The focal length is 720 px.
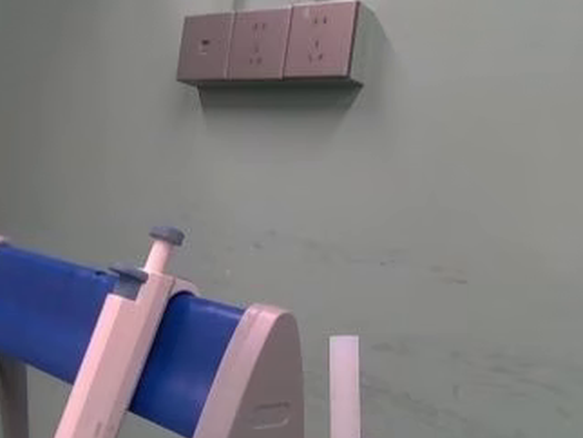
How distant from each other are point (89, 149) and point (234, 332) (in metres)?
0.775

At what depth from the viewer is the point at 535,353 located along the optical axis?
655 millimetres

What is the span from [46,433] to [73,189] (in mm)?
364

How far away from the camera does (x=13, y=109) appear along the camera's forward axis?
1.206 m

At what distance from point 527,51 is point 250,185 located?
1.177ft

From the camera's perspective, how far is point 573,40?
66.7 cm

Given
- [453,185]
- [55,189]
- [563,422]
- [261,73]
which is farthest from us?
[55,189]

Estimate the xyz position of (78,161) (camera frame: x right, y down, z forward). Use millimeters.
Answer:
(-323, -87, 1084)

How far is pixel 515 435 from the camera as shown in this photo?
2.153 feet

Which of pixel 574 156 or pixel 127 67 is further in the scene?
pixel 127 67

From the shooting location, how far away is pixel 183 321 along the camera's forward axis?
38.4cm

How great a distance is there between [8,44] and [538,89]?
3.082ft

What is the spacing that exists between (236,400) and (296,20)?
57.7 cm

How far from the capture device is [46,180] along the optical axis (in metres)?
1.126

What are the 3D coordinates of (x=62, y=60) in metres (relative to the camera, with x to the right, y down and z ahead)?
(-0.366, -0.254, 1.140)

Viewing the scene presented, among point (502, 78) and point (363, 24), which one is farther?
point (363, 24)

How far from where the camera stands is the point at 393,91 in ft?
2.539

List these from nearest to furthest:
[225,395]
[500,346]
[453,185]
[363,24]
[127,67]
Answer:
[225,395] < [500,346] < [453,185] < [363,24] < [127,67]

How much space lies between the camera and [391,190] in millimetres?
762

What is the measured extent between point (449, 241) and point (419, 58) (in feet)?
0.658

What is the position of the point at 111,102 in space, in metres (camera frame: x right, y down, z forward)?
(-0.266, -0.173, 1.053)

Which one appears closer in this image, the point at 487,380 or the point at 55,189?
the point at 487,380

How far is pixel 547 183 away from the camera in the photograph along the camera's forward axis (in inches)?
26.22
